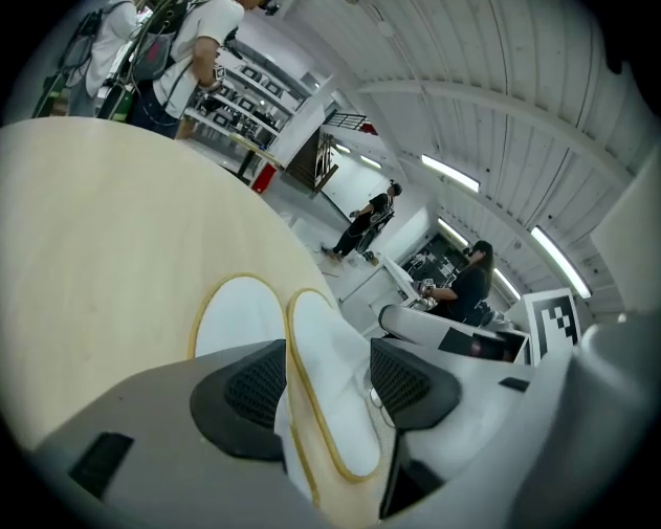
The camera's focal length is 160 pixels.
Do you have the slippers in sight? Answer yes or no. yes
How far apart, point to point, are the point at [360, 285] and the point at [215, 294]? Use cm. 183.1 centimeters
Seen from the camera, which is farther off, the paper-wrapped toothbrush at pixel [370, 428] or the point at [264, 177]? I can't find the paper-wrapped toothbrush in this picture.
